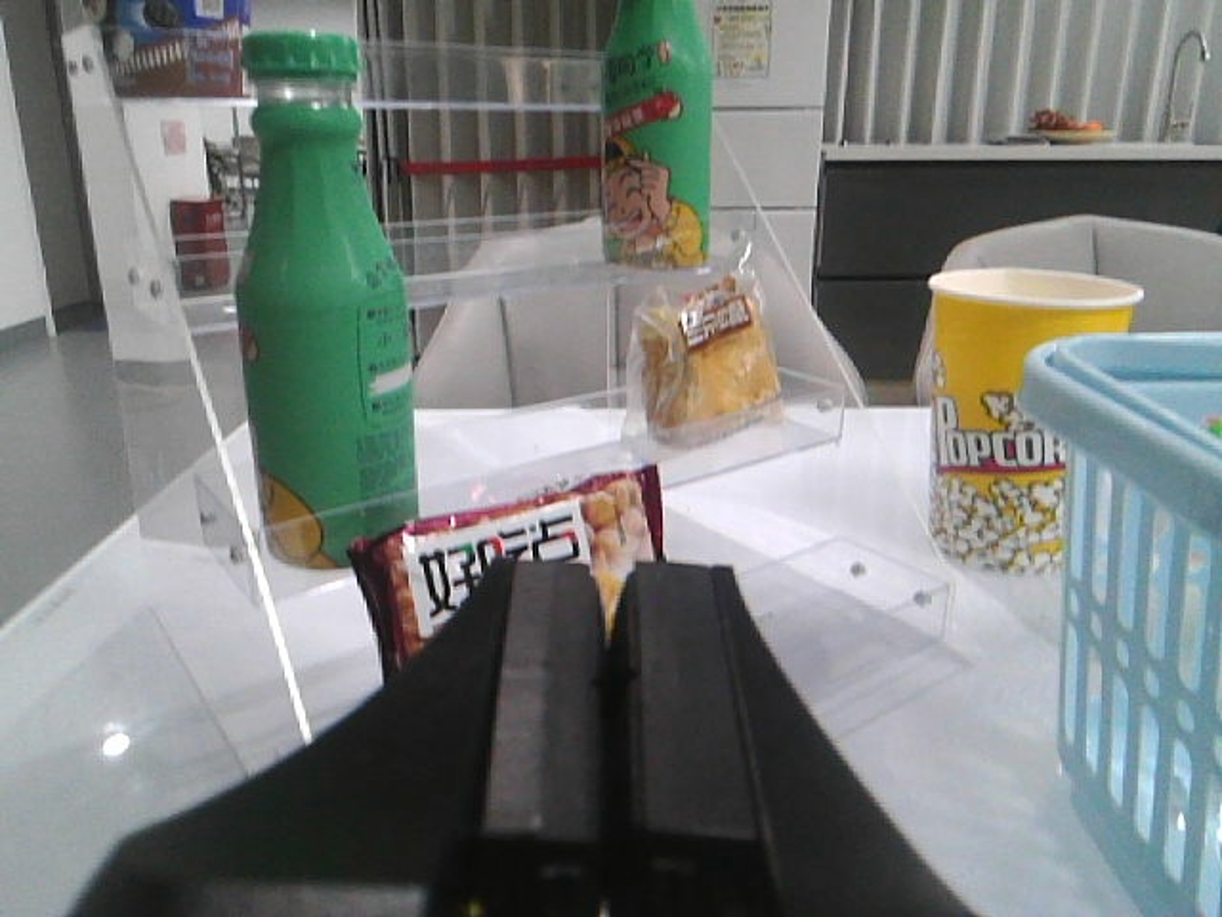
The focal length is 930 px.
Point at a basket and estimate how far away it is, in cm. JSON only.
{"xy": [1131, 400], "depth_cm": 30.7}
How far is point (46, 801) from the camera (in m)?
0.397
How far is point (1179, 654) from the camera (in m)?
0.303
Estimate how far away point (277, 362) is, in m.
0.356
